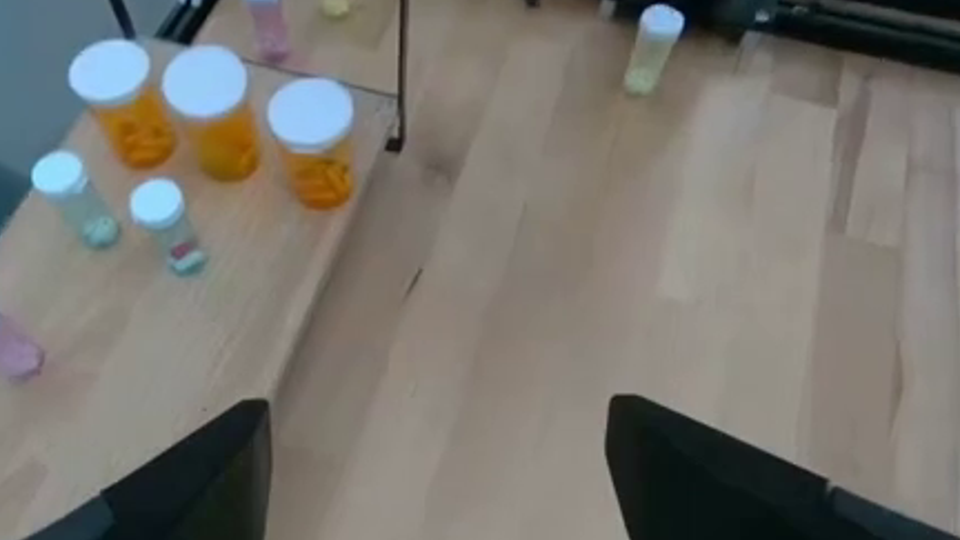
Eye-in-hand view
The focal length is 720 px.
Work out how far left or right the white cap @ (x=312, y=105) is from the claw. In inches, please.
Roughly 2.0 inches to the left.
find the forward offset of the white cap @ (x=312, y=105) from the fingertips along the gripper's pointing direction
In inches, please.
I'd say 11.8 inches.
